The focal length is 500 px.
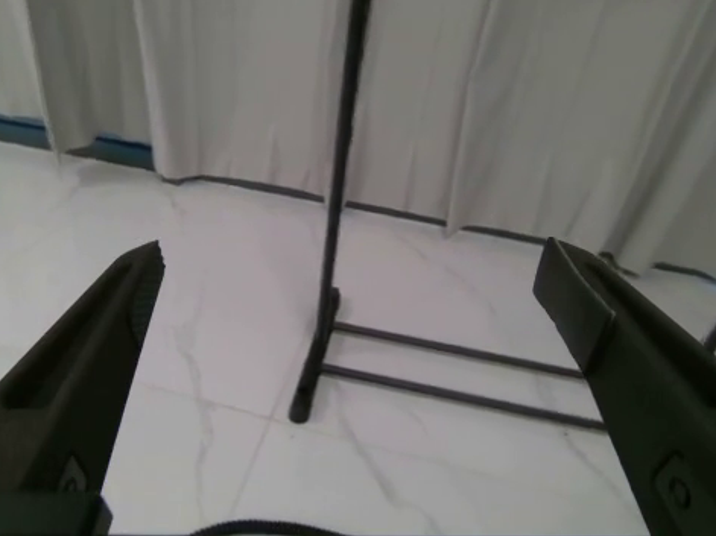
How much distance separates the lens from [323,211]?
5.302ft

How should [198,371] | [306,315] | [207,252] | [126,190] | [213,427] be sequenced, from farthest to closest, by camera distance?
[126,190], [207,252], [306,315], [198,371], [213,427]

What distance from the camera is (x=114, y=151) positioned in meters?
1.702

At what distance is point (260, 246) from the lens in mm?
1407

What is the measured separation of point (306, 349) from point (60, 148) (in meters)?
1.117

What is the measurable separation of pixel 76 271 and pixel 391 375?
0.823 meters

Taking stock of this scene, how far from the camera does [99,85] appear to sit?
5.208 feet

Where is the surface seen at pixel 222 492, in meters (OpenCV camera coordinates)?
(-0.220, 0.366, 0.780)

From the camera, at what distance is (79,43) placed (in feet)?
4.911

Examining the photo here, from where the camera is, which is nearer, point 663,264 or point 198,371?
point 198,371

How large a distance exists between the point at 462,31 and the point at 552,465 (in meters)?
1.105

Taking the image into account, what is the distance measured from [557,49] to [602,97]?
18.7 centimetres

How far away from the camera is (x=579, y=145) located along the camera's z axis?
149.6 centimetres

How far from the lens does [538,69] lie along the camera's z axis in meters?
1.406

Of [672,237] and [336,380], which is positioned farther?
[672,237]

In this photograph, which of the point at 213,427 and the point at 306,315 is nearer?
the point at 213,427

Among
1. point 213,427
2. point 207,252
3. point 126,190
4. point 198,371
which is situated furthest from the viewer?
point 126,190

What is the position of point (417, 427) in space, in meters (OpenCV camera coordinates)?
(0.111, 0.308, 0.962)

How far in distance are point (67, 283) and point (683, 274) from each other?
5.801ft

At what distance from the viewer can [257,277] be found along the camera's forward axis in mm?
1287

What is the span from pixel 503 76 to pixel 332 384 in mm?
993

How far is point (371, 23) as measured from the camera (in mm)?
1394

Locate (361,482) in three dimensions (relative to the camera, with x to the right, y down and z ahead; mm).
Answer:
(3, 366, 843)
